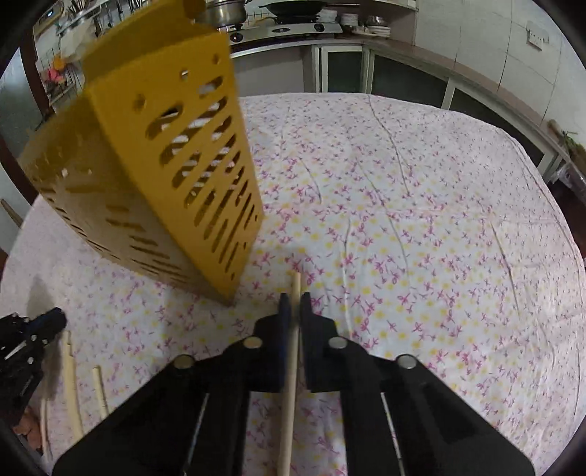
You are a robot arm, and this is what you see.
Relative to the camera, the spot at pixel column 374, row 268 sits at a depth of 13.7 centimetres.
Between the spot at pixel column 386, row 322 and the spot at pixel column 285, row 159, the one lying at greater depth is the spot at pixel column 285, row 159.
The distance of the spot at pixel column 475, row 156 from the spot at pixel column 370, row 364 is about 28.3 centimetres.
